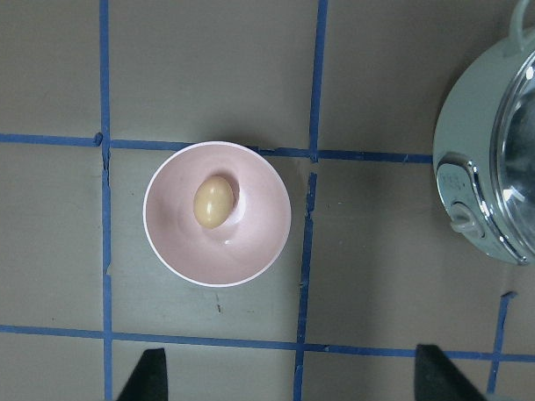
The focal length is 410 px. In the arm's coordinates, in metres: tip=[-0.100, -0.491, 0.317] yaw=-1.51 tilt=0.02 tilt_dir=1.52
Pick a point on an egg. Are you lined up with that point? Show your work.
Egg: at (213, 202)
Where the gripper would land: (276, 240)
Gap right in the picture ≈ -0.066 m
Gap up in the picture ≈ 0.039 m
Picture right, in the arm's axes = (cos(yaw), sin(yaw)) = (cos(-1.51), sin(-1.51)) = (0.061, -0.998)
Picture up, in the arm's axes = (-sin(yaw), cos(yaw)) = (0.998, 0.061)
Move = gap right · picture right + gap up · picture up = -0.066 · (0.061, -0.998) + 0.039 · (0.998, 0.061) = (0.035, 0.068) m
Goal = tip + move = (-0.100, -0.491) + (0.035, 0.068) = (-0.065, -0.423) m
Length of the move = √(0.035² + 0.068²) = 0.076 m
Lined up (within 0.02 m)? 0.076 ≥ 0.02, so no
